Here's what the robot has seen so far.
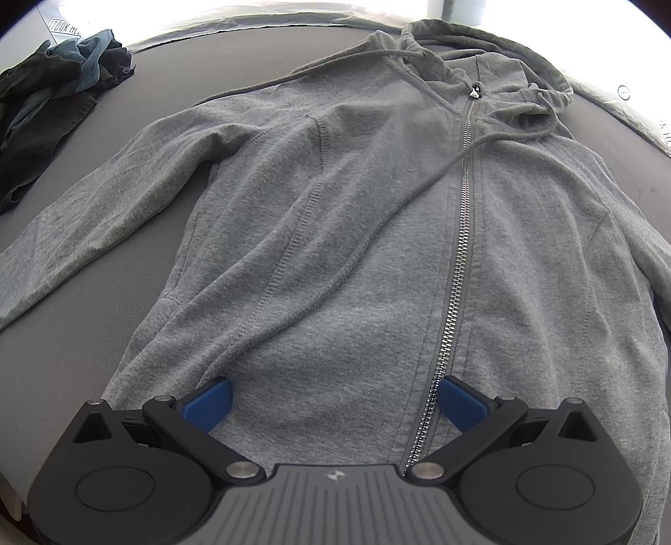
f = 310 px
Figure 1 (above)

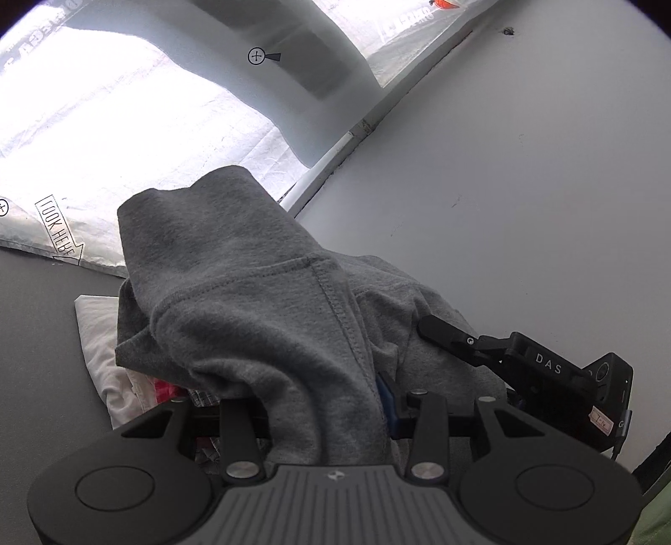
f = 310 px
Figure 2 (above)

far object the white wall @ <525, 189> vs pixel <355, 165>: pixel <355, 165>
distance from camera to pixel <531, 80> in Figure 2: 36 cm
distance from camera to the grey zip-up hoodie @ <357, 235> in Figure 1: 17 cm
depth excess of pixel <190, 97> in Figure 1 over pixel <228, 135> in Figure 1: 8 cm
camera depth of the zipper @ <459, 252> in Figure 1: 17 cm
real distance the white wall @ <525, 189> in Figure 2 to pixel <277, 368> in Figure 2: 44 cm
